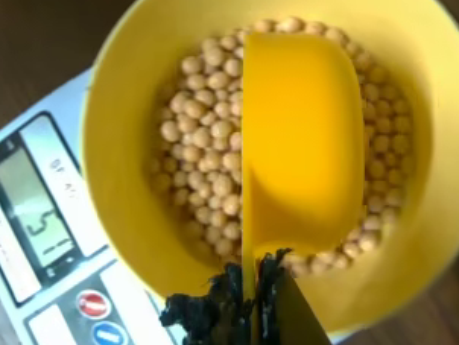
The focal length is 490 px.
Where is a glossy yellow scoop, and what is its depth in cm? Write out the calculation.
Location: (298, 139)
Edges: (303, 35), (303, 254)
Span in the image = 254 − 35 = 219 px
Real span ≈ 5.5 cm
Depth = focal length × real span ÷ span in the image = 490 × 5.5 ÷ 219 = 12.3 cm
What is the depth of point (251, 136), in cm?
11.3
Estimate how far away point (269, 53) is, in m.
0.123
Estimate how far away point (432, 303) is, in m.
0.207
